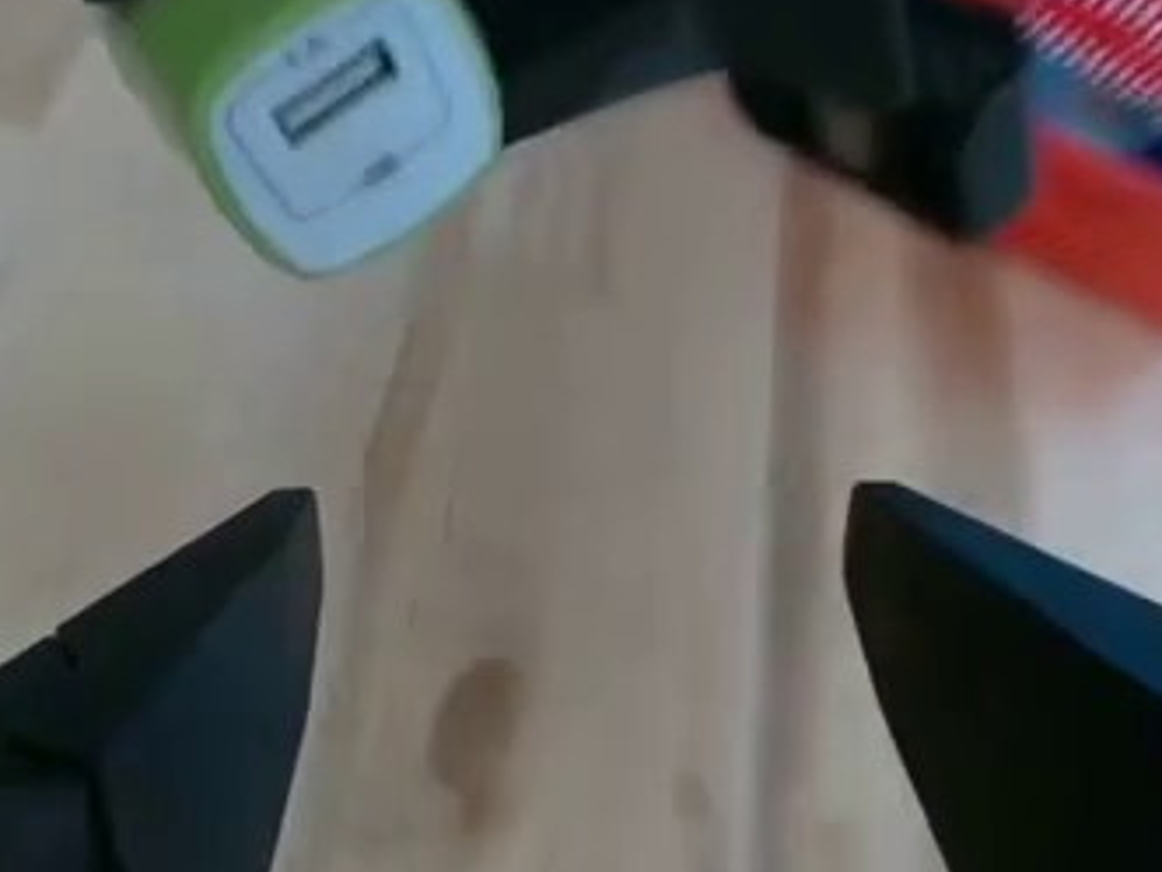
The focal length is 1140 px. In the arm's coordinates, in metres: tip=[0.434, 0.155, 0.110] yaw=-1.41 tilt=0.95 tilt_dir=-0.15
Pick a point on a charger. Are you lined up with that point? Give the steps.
Charger: at (309, 82)
Going straight down, the gripper lands at: (305, 742)
Offset right in the picture ≈ -0.036 m
Offset up in the picture ≈ 0.031 m
Picture right, in the arm's axes = (cos(yaw), sin(yaw)) = (cos(-1.41), sin(-1.41)) = (0.160, -0.987)
Picture up, in the arm's axes = (-sin(yaw), cos(yaw)) = (0.987, 0.160)
Move = offset right × picture right + offset up × picture up = -0.036 × (0.160, -0.987) + 0.031 × (0.987, 0.160) = (0.025, 0.040) m
Goal = tip + move = (0.434, 0.155) + (0.025, 0.040) = (0.459, 0.195) m
Length of the move = √(0.025² + 0.040²) = 0.047 m
Lined up (within 0.02 m)? 0.047 ≥ 0.02, so no
